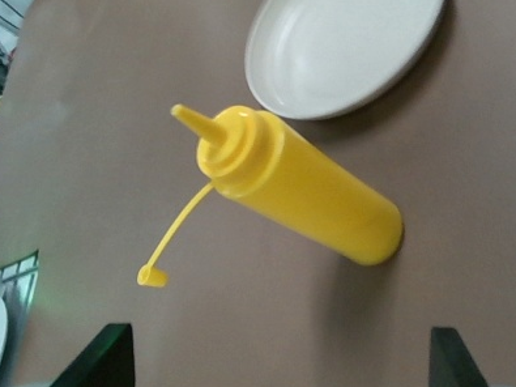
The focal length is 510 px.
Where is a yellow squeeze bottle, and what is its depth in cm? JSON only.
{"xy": [259, 164], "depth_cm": 23.0}
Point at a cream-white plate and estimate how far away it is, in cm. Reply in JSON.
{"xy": [344, 24], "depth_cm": 44.7}
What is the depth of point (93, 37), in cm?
79.5
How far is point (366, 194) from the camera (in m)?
0.290
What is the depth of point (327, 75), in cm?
42.9
